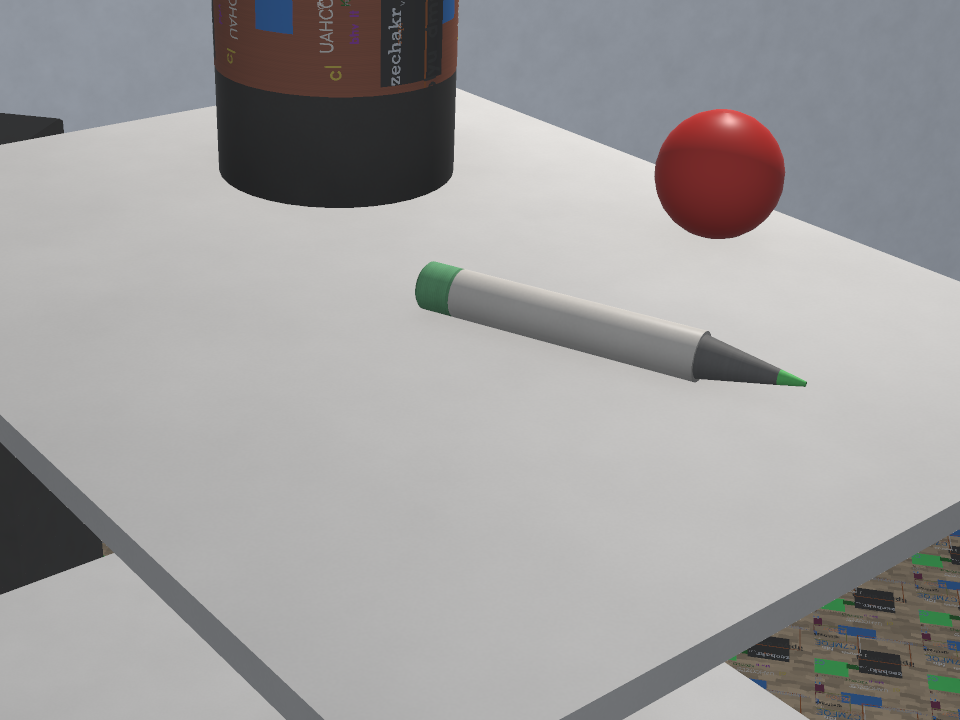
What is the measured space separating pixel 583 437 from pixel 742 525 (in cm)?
5.2

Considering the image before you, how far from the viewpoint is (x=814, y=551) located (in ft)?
1.096

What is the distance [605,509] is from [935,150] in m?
3.378

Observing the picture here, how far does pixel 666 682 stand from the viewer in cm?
30.0

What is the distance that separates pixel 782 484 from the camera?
36.0 centimetres

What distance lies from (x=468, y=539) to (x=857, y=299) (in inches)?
7.36

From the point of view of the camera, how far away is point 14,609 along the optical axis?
631 mm

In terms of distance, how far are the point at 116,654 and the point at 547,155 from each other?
27.0 cm

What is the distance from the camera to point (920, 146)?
348.9 centimetres

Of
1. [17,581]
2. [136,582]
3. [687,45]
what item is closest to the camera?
[136,582]

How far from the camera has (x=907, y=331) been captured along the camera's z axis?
442mm

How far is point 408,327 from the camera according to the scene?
43.2 centimetres

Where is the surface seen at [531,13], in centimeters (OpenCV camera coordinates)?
(10.5, -70.9, 300.8)

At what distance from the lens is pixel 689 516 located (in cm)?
34.5

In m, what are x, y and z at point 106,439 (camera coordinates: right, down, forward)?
(-0.093, 0.020, 0.367)

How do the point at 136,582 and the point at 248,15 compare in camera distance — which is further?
the point at 136,582

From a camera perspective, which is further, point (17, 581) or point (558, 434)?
point (17, 581)
